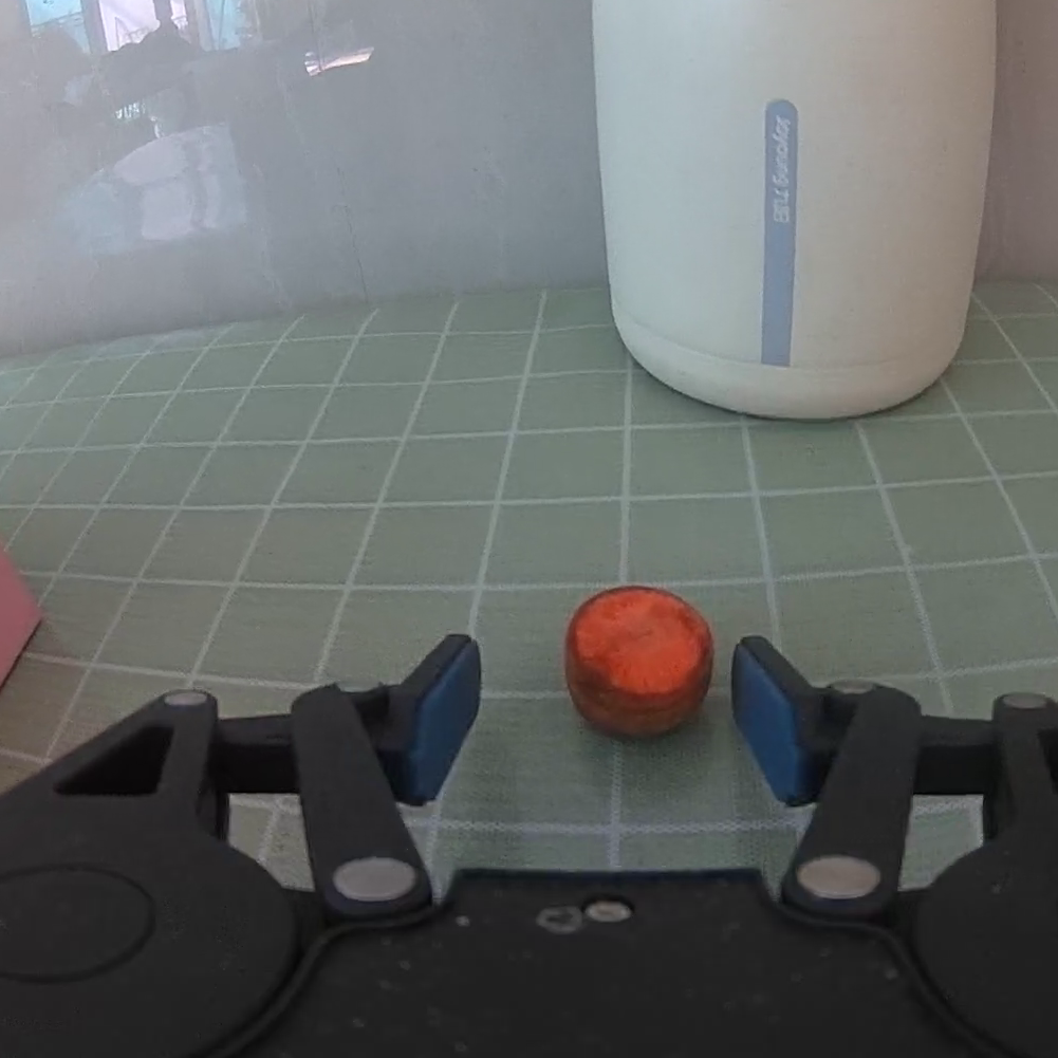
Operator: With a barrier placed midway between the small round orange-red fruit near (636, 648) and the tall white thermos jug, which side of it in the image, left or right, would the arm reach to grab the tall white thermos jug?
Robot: right
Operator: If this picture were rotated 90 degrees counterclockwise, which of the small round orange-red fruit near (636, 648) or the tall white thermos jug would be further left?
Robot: the tall white thermos jug
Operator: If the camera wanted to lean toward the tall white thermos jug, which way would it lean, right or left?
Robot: right
